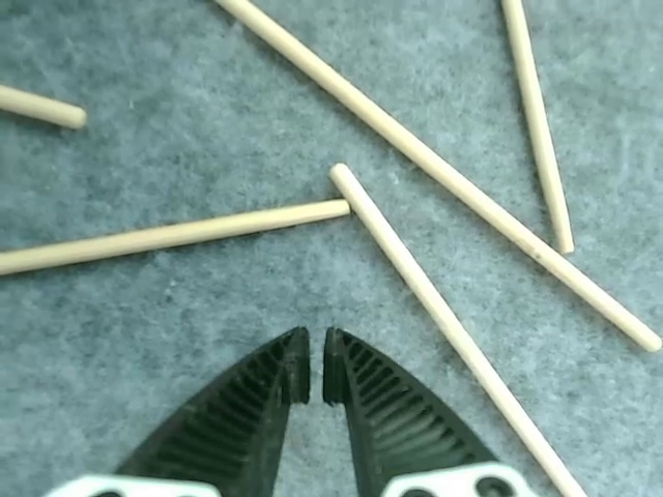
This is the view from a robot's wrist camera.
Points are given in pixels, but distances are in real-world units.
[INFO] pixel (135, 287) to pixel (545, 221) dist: 121 mm.
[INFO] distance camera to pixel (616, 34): 150 mm.
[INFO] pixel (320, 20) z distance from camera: 135 mm.
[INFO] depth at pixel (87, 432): 124 mm.
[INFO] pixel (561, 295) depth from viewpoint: 146 mm.
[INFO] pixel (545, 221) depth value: 145 mm.
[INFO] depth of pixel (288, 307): 133 mm.
